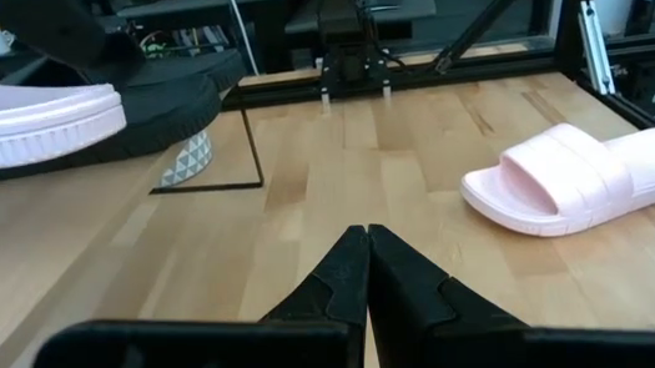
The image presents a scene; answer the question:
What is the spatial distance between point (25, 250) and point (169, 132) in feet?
0.358

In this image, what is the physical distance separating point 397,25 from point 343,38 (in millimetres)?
307

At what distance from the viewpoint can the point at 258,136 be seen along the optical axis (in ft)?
2.080

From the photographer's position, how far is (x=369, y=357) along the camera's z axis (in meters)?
0.300

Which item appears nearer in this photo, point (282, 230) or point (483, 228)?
point (483, 228)

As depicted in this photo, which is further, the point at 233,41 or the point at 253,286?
the point at 233,41

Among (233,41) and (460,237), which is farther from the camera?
(233,41)

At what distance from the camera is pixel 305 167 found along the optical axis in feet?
1.756

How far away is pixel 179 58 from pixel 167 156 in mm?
152

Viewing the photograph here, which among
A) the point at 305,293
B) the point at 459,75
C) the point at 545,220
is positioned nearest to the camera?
the point at 305,293

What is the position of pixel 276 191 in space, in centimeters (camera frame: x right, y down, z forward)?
(-6.3, 0.9, 50.0)

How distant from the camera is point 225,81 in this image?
35.5 centimetres

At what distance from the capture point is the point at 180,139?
0.289 meters

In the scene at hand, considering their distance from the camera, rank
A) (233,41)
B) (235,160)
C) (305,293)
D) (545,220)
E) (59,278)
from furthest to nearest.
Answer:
1. (233,41)
2. (235,160)
3. (545,220)
4. (59,278)
5. (305,293)

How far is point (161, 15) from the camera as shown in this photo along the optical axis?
0.990 m

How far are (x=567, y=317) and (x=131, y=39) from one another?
468 mm

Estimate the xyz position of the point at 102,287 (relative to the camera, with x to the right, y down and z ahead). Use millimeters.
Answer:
(-222, 102, 400)

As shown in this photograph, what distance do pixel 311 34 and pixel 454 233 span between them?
0.721 meters

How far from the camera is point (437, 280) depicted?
73 millimetres

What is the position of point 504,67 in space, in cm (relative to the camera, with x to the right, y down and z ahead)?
(30.5, -20.0, 68.6)

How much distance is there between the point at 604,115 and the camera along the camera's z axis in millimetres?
543

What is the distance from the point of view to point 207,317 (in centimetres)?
35.1

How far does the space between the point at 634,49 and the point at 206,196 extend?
2.378 ft
